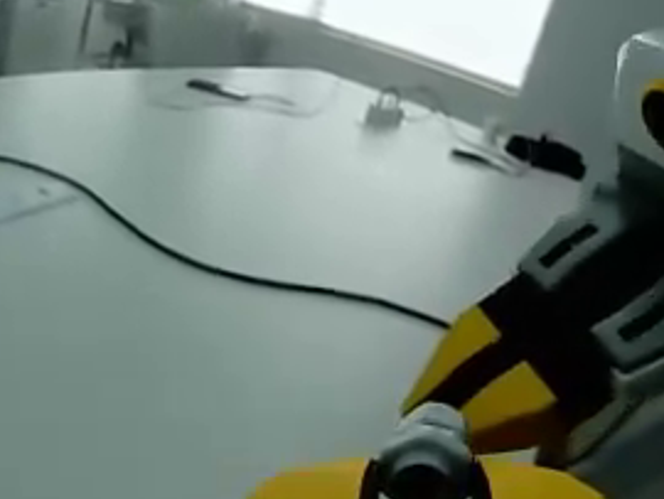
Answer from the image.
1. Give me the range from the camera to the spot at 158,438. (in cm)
32.7 cm
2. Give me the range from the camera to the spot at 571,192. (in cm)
136.9 cm
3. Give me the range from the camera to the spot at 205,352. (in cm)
42.1 cm
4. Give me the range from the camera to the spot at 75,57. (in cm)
325.0 cm
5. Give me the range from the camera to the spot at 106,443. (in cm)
30.8 cm
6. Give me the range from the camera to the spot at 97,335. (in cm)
39.9 cm
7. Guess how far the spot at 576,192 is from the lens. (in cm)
138.7 cm
